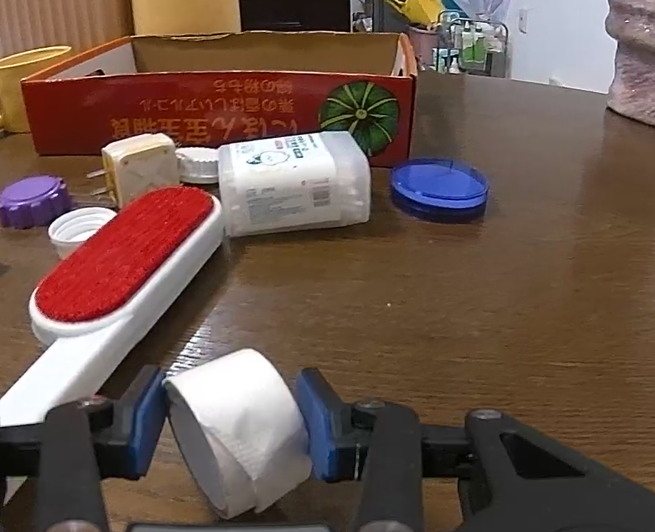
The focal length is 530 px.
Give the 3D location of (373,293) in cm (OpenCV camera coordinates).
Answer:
(2.3, 1.3, 26.1)

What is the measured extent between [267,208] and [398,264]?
7.7 centimetres

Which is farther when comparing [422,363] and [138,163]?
[138,163]

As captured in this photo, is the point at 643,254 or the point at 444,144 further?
the point at 444,144

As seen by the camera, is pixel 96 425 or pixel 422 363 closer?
pixel 96 425

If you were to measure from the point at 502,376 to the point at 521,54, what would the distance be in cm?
189.1

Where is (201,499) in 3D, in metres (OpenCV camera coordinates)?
(-0.039, 0.076, 0.158)

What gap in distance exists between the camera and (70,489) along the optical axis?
0.203 feet

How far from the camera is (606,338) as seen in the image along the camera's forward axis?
0.767ft

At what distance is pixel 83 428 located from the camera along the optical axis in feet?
0.261

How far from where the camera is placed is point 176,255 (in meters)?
0.237

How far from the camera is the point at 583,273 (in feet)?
0.919

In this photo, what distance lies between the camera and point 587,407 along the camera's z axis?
0.197 m

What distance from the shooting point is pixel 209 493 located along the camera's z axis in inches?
4.87

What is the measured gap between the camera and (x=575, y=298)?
10.29 inches

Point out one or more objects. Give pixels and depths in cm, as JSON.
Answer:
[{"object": "white tape roll", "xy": [240, 432], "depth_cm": 11.4}, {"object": "red-and-white lint brush", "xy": [124, 293], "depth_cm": 20.5}, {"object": "blue lid", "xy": [442, 182], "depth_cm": 33.8}, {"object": "white container", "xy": [292, 186], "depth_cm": 28.2}, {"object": "plug adapter", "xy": [138, 168], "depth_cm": 31.6}, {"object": "red cardboard box", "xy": [221, 100], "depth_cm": 37.3}]

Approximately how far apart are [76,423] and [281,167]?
8.60 inches

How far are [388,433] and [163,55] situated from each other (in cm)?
59.5
